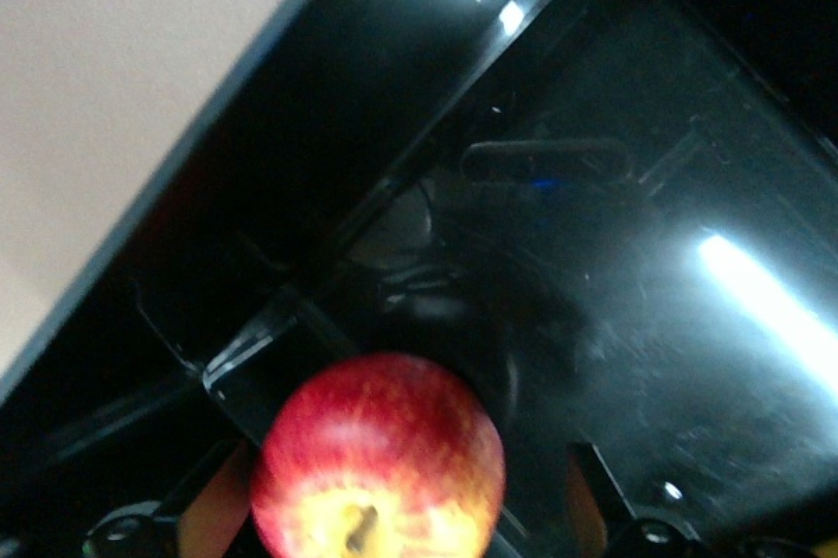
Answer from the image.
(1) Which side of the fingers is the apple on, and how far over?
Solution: 0.2 in left
